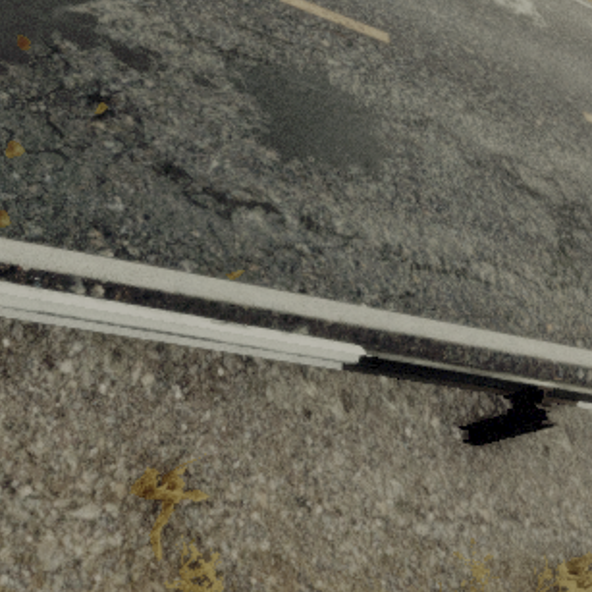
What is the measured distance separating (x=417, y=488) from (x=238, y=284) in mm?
2040

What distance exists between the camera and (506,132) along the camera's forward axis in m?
7.79

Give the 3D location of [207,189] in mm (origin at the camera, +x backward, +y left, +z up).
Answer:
(-4904, 729, 867)

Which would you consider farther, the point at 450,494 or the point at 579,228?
the point at 579,228

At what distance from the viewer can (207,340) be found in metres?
3.80

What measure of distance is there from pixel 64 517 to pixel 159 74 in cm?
346

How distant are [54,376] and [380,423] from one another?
2.58 metres

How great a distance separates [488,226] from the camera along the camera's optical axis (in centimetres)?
681

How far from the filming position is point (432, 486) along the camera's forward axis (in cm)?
533

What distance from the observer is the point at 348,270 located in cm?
548

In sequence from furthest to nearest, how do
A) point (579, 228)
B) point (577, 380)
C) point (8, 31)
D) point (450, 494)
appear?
point (579, 228) → point (577, 380) → point (450, 494) → point (8, 31)

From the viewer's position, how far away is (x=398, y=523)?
5.01m

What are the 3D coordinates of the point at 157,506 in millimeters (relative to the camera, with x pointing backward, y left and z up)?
(-4020, 884, -1259)

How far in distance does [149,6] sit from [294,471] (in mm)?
4130

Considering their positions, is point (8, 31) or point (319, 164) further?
point (319, 164)

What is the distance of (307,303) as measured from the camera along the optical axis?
511 centimetres

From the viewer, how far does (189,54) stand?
5.32 metres

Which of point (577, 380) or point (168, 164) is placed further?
point (577, 380)

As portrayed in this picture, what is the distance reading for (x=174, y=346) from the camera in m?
4.43

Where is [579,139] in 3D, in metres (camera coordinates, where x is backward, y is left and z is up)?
(-8.72, -3.72, 2.16)

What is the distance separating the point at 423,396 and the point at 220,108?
9.77ft

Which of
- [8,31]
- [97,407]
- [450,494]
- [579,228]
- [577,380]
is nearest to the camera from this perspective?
[97,407]

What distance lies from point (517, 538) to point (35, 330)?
4.07 meters
